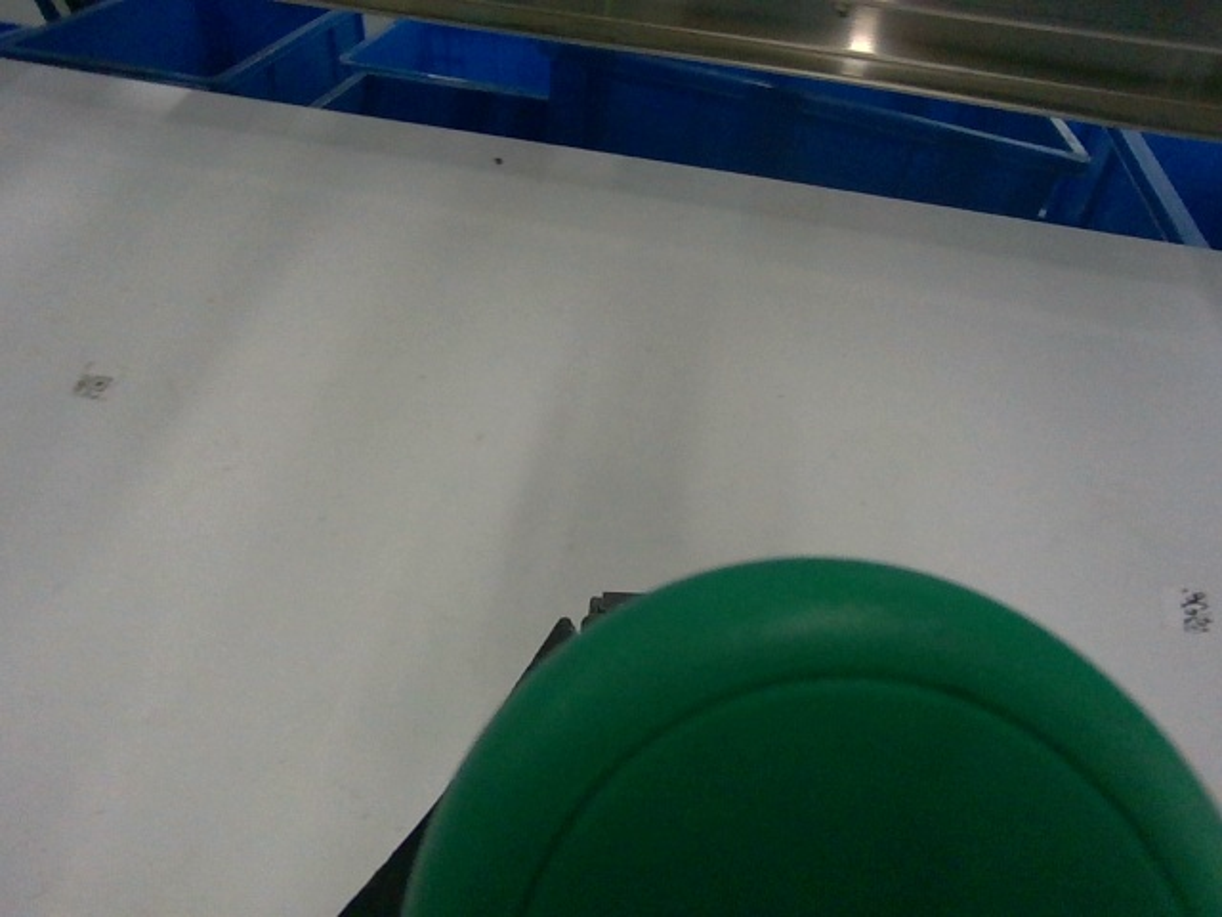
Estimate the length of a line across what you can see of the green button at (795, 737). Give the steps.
Real size ≈ 6.0 cm
Edge pixels: (480, 737), (1165, 737)
Size in the image = 1165 − 480 = 685 px
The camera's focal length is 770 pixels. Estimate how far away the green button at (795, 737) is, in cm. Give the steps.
Distance from the camera = focal length × real size ÷ size in the image = 770 × 6.0 ÷ 685 = 6.7 cm
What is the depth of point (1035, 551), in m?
0.304
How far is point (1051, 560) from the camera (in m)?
0.302
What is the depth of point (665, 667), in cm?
6.6
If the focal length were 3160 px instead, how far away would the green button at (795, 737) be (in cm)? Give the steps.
Distance from the camera = focal length × real size ÷ size in the image = 3160 × 6.0 ÷ 685 = 27.7 cm
